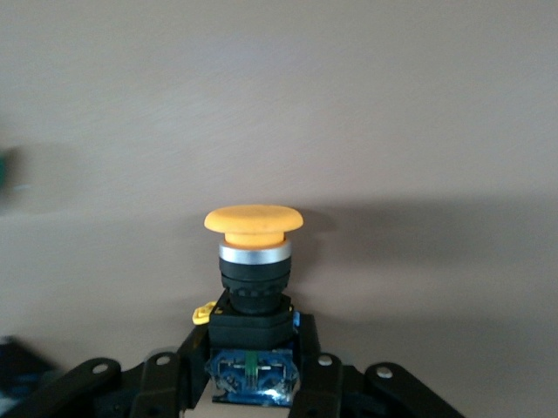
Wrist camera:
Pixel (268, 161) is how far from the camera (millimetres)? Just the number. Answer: 155
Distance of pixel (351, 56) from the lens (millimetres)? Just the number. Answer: 147
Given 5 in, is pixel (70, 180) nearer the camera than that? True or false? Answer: false
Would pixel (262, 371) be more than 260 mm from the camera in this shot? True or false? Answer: false
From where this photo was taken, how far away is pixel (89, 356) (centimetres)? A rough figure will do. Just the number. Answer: 18
